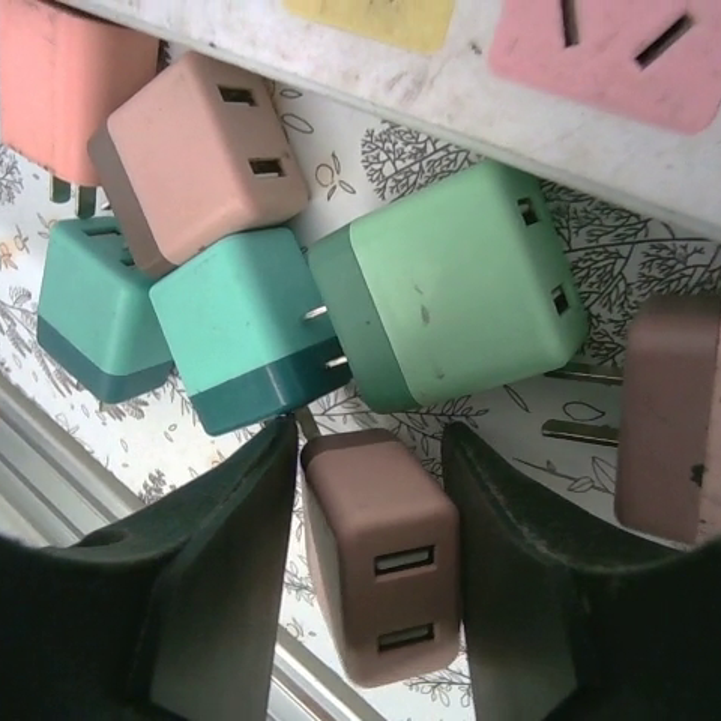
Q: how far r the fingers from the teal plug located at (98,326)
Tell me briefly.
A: About 3.5 inches from the teal plug located at (98,326).
